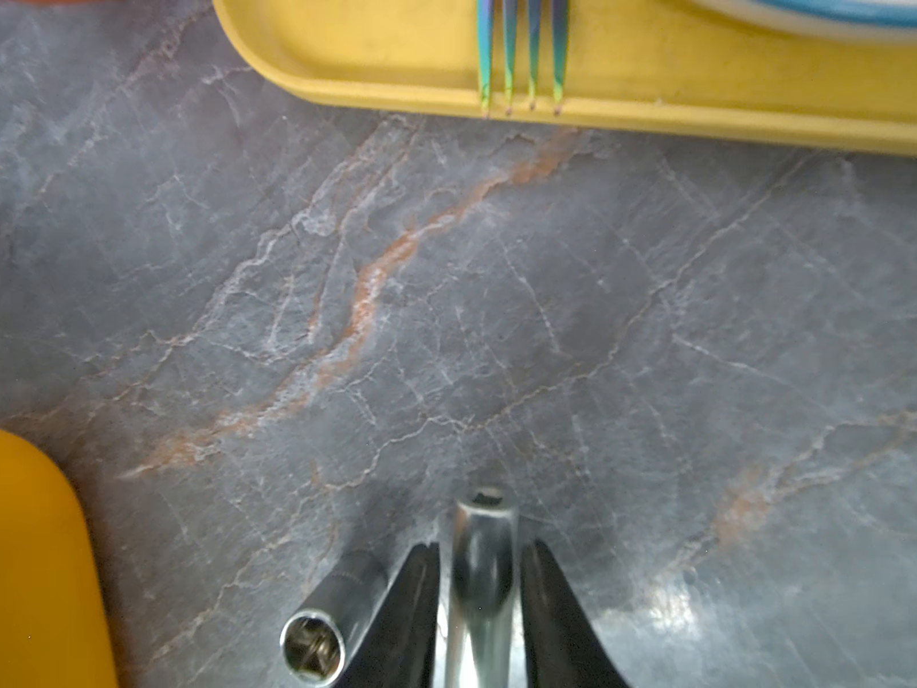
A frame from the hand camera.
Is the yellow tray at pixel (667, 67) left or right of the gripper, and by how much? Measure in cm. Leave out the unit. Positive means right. +4.5
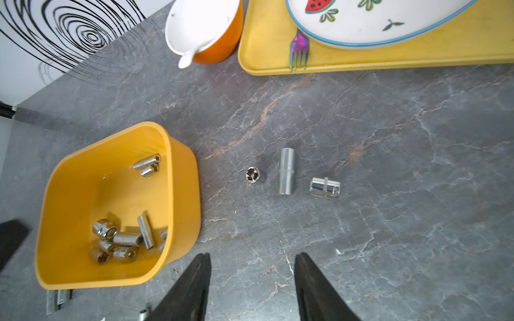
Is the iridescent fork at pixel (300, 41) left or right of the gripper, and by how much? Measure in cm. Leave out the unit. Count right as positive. +6.0
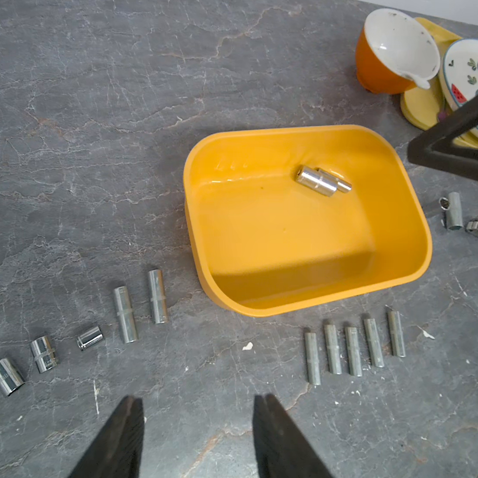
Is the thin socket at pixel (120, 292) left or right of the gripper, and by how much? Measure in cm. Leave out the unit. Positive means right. -7.1
